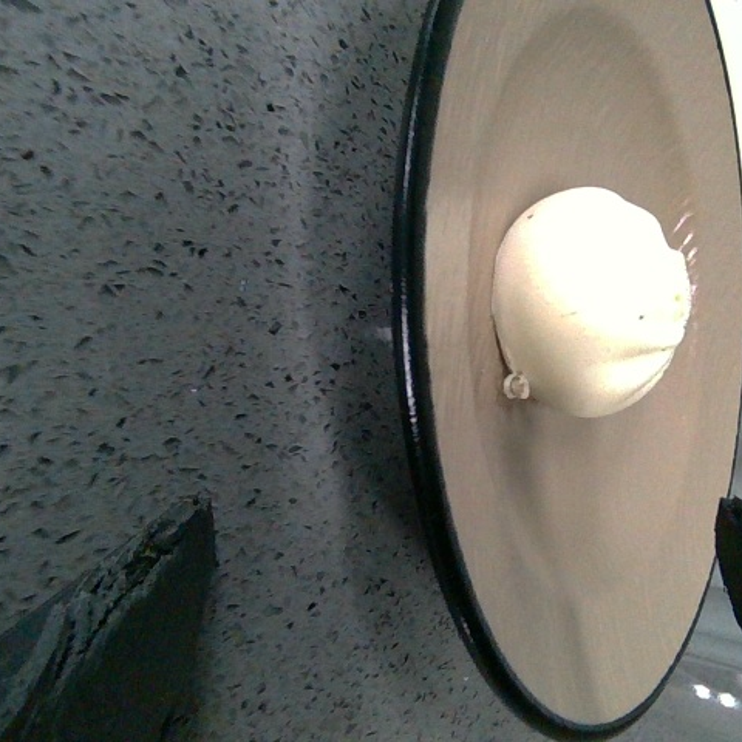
The sideways correction needed to align the end effector with the beige plate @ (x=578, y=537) is 4.5 cm right.
The off-white bun sits 13.7 cm from the camera.
Counting only the direction the gripper points, the beige plate is ahead of the jaw tips by 6.0 cm.
From the wrist cam's viewpoint, getting the tool on the beige plate means going down.
In the camera picture, the vertical way to aim at the off-white bun is up.
